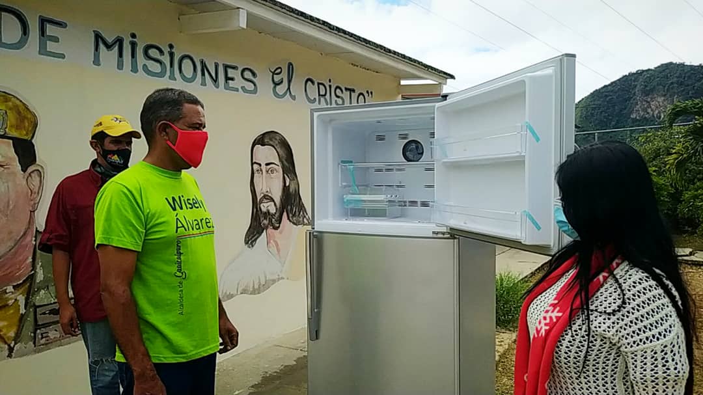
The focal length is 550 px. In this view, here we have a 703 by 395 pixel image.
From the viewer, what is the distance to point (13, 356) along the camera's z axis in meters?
3.05

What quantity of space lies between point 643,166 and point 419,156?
6.89 feet

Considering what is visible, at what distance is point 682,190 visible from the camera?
34.0 feet

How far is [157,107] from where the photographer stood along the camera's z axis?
214cm

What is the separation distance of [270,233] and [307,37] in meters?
1.87

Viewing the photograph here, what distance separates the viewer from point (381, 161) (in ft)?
11.9

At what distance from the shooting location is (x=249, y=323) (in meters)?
4.95

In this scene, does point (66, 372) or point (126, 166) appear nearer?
point (126, 166)

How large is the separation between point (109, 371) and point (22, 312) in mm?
866

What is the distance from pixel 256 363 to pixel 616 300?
371 cm

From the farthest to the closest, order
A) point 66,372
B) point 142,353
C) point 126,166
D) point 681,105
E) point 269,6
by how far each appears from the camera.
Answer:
1. point 681,105
2. point 269,6
3. point 66,372
4. point 126,166
5. point 142,353

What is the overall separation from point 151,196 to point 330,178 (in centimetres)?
152

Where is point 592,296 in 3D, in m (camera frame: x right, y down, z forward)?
(0.63, 0.26, 1.43)

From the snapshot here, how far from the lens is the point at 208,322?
2.21m

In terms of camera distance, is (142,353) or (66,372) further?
(66,372)

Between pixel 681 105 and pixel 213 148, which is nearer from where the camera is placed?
pixel 213 148

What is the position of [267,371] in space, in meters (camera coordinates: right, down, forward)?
(-0.68, 1.40, 4.46)

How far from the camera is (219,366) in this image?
453 centimetres

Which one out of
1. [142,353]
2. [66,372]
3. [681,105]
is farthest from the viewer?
[681,105]

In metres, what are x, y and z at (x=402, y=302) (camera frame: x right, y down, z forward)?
(0.27, 0.56, 2.93)

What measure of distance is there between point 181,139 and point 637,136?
12.1 meters

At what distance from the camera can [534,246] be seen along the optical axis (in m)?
1.97

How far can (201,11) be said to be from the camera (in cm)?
411
